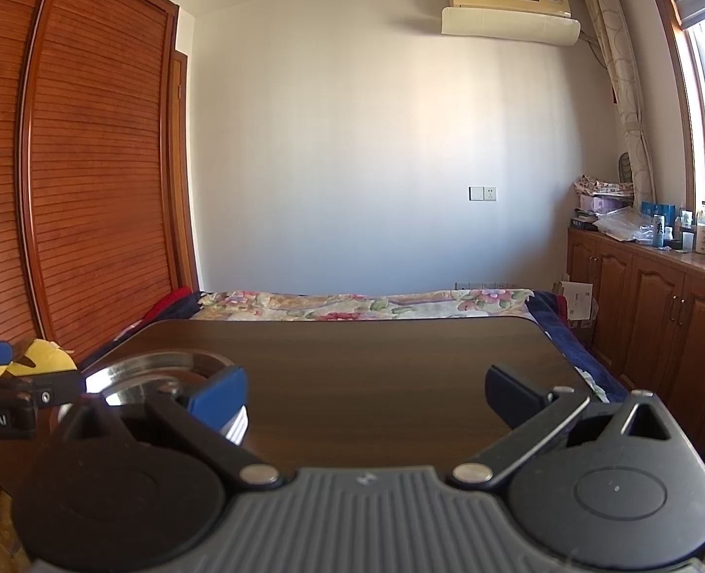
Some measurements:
- Euclidean the stacked bowls seen at (150, 373)–the point at (421, 200): 202 cm
- closest between the point at (534, 148) and the stacked bowls seen at (150, 373): the stacked bowls seen at (150, 373)
- the point at (421, 200) camera depth: 213 cm
- the point at (618, 160) z distance from camera: 182 cm
- the point at (334, 128) depth estimate: 210 cm
- distance camera to the point at (253, 100): 212 cm
- the point at (347, 78) distance to camera: 200 cm
- camera-to-point at (357, 226) distance: 223 cm
